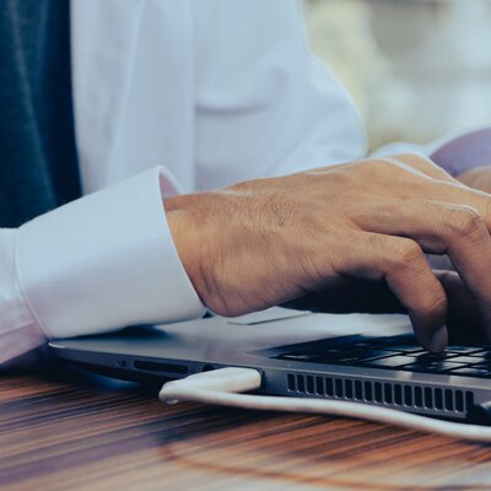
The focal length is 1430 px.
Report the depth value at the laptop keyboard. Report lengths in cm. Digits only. 57.3
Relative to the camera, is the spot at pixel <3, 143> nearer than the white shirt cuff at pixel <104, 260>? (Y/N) N
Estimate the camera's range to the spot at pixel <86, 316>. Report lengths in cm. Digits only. 64.2
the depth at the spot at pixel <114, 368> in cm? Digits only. 59.5
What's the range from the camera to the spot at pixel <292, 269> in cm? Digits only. 60.9
